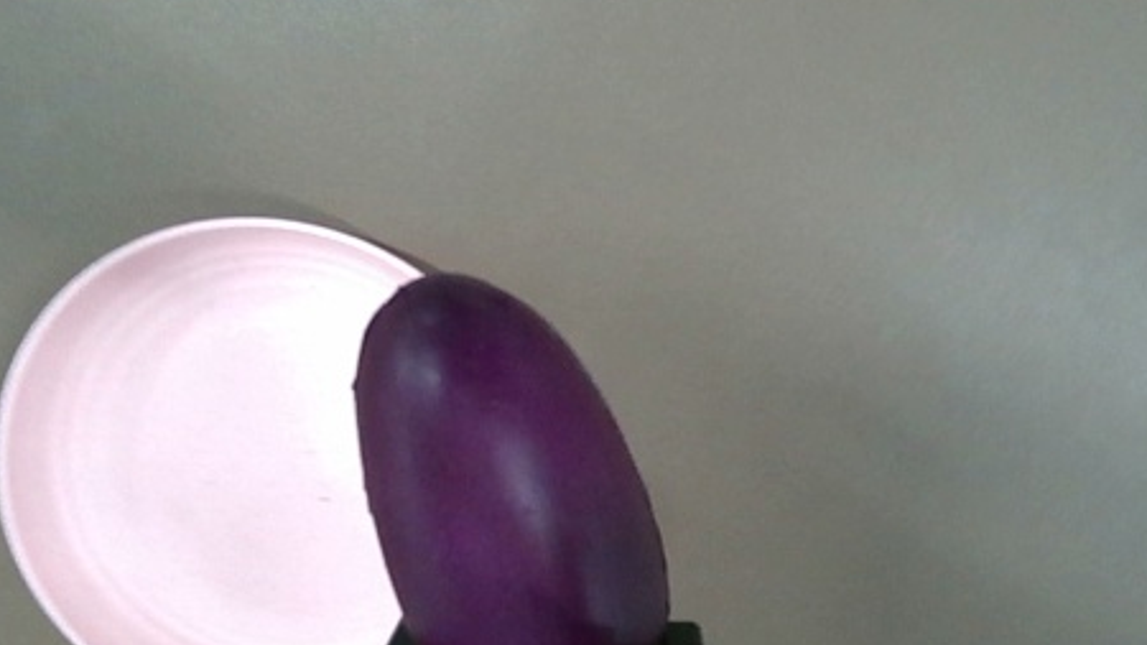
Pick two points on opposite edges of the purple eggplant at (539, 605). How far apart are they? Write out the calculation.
Physical size ≈ 3.6 cm
Opposite edges: (407, 627), (666, 584)
Size in pixels = √((666 - 407)² + (627 - 584)²) = 263 px
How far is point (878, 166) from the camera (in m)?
0.361
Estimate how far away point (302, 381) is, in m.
0.364
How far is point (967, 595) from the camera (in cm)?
40.1
